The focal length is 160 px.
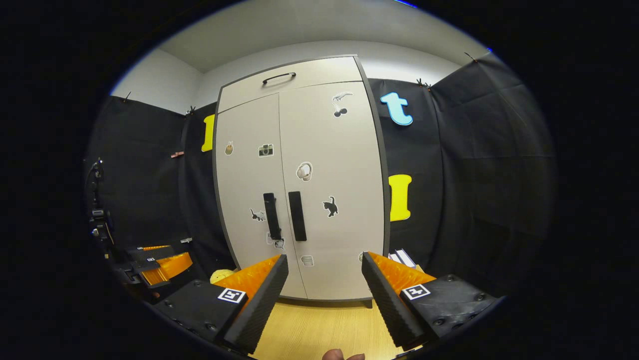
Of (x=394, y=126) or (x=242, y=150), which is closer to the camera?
(x=242, y=150)

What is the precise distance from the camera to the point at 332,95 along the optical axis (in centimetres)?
39.3

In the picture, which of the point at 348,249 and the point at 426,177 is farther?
the point at 426,177

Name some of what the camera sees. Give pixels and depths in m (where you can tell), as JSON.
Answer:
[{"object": "pale shoe cabinet", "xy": [324, 150], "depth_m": 0.408}, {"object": "wooden floor", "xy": [319, 330]}]

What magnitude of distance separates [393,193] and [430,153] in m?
0.415

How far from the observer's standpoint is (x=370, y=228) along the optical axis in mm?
405

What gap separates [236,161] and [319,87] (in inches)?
14.37

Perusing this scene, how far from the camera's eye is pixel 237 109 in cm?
43.8

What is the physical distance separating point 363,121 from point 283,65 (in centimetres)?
37.3

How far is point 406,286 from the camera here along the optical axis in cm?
7.1

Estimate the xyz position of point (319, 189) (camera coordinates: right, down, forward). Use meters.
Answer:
(-0.003, 0.016, 0.417)

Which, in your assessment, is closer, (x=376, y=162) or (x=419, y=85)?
(x=376, y=162)

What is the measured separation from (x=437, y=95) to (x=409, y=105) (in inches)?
11.20

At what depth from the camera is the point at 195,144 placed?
91.5 centimetres

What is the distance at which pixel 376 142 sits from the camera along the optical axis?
38.7 cm

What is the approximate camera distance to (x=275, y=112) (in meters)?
0.421

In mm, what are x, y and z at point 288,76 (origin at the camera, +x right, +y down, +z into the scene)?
(-105, -397, 407)

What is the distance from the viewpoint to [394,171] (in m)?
0.913
